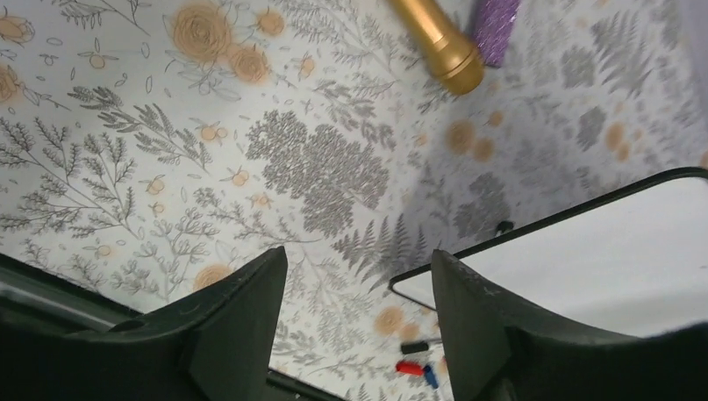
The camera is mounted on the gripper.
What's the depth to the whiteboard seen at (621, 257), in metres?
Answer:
I'd say 0.32 metres.
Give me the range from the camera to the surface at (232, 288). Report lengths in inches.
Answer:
Roughly 4 inches from the viewpoint.
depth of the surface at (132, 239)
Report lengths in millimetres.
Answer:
It's 321 millimetres away.
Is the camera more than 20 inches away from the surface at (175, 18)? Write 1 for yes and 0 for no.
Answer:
0
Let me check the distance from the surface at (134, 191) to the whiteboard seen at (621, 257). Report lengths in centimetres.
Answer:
Best guess: 42 centimetres.
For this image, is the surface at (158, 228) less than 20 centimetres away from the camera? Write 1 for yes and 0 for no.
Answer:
0
